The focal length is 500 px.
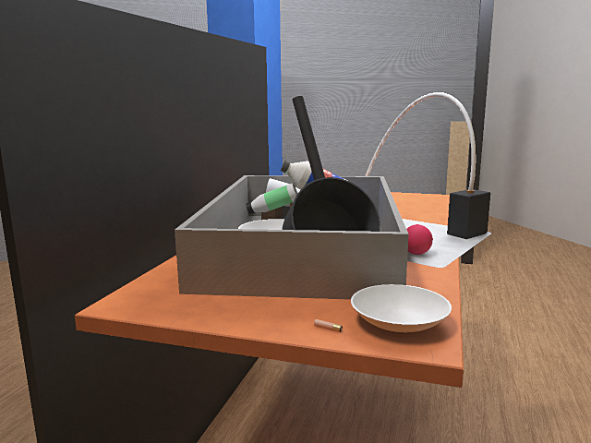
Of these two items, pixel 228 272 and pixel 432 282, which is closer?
pixel 228 272

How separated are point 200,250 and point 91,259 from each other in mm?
264

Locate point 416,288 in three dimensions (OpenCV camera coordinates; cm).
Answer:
(20.1, 11.2, 83.3)

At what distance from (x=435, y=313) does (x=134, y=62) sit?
804 millimetres

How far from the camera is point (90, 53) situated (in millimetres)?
947

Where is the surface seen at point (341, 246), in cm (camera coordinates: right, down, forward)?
(7.7, 4.3, 84.6)

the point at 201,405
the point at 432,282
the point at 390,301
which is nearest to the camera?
the point at 390,301

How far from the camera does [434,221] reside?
139.6 centimetres

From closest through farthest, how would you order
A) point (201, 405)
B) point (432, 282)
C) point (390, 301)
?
point (390, 301) → point (432, 282) → point (201, 405)

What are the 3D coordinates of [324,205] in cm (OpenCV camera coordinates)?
(5.9, -3.3, 102.0)

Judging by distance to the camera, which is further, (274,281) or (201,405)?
(201,405)

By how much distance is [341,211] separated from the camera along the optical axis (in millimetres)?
1024

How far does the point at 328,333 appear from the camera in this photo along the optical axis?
2.444 feet

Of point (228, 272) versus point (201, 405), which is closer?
point (228, 272)

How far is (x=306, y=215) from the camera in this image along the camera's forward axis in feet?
3.29

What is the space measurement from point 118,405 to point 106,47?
0.76 m

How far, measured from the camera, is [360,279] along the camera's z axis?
85.6 cm

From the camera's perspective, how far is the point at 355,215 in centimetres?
100.9

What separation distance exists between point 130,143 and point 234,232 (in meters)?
0.39

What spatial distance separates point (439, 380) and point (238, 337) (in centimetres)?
28.7

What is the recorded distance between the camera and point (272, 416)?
160.2 cm

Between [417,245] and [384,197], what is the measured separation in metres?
0.18

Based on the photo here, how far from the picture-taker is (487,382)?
5.838 ft
